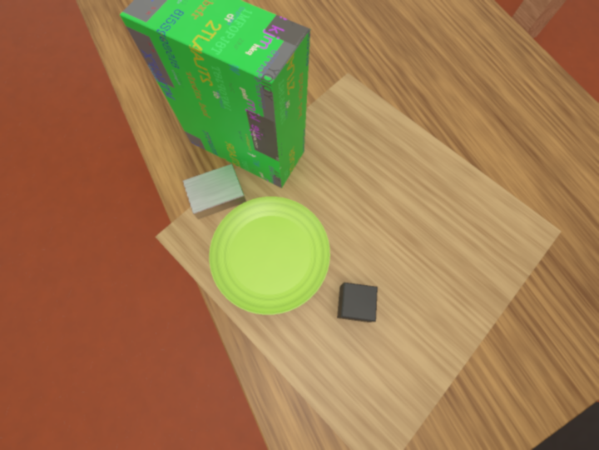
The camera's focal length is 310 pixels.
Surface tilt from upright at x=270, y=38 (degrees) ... 90 degrees
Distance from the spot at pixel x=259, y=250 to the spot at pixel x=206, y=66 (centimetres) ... 22.0cm
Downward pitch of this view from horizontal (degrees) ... 71 degrees
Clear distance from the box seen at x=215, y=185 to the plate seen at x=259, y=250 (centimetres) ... 0.4cm
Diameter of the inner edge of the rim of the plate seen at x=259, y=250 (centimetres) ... 15.2cm
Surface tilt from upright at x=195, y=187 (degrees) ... 90 degrees
